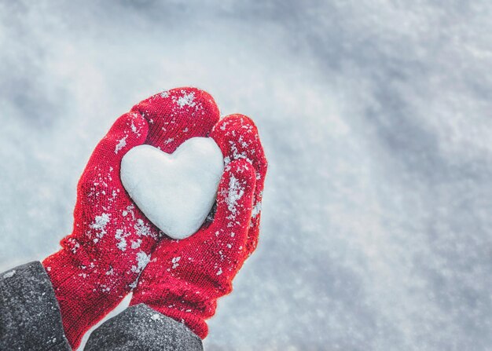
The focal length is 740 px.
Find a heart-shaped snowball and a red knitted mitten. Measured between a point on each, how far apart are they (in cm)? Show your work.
Heart-shaped snowball: at (174, 184), depth ≈ 68.5 cm
Red knitted mitten: at (215, 243), depth ≈ 67.1 cm
Gap in the image plane ≈ 6.6 cm
Depth gap = 68.5 − 67.1 = 1.4 cm
Straight-line distance = √(gap in the image plane² + depth gap²) = √(6.6² + 1.4²) = 6.7 cm
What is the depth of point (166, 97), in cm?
73.8
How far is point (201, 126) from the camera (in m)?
0.73
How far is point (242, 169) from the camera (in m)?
0.67
